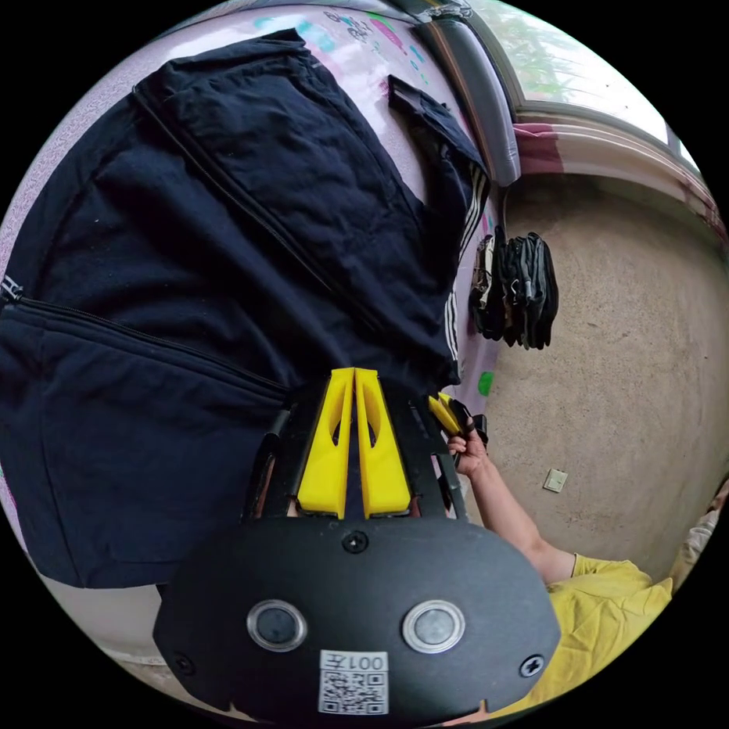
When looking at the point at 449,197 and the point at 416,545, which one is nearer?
the point at 416,545

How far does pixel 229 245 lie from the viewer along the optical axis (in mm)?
121

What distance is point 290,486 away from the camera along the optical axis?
0.06 metres

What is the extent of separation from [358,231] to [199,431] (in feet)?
0.83

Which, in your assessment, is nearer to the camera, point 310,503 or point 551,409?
point 310,503

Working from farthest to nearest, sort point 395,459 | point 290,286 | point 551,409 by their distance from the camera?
point 551,409
point 290,286
point 395,459

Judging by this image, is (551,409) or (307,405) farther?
(551,409)

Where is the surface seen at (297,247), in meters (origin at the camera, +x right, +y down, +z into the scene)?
(-0.058, -0.102, 0.173)

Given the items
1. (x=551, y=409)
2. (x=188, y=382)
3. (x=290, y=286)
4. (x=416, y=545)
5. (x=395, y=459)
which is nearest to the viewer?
(x=416, y=545)

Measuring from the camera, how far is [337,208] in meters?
0.20

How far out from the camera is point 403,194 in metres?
0.26

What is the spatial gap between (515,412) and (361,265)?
106.6 centimetres

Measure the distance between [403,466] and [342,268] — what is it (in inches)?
8.27

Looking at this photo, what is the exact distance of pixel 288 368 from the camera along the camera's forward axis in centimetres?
18.4

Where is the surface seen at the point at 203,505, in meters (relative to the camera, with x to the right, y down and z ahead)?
(-0.139, 0.119, 0.134)

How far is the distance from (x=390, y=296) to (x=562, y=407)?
41.14 inches

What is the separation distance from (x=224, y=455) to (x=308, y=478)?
0.14m

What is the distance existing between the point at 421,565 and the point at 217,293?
0.18 m

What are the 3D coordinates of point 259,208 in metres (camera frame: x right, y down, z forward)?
(-0.081, -0.122, 0.136)

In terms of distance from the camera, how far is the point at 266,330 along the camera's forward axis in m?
0.16

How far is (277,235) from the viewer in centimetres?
15.5

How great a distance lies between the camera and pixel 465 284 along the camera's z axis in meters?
0.66

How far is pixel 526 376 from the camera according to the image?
3.038 feet
